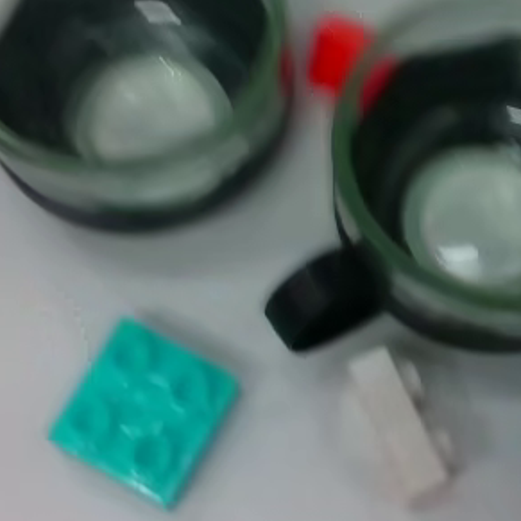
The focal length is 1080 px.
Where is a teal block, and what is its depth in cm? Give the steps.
Position in the image: (142, 419)
Opposite edges: (87, 378), (207, 447)
Size in the image = sqrt((207 - 87)^2 + (447 - 378)^2) = 138 px
Real size ≈ 3.1 cm
Distance = focal length * real size / size in the image = 1080 * 3.1 / 138 = 24.3 cm
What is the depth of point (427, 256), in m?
0.265
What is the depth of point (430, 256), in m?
0.265
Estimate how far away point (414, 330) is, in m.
0.251
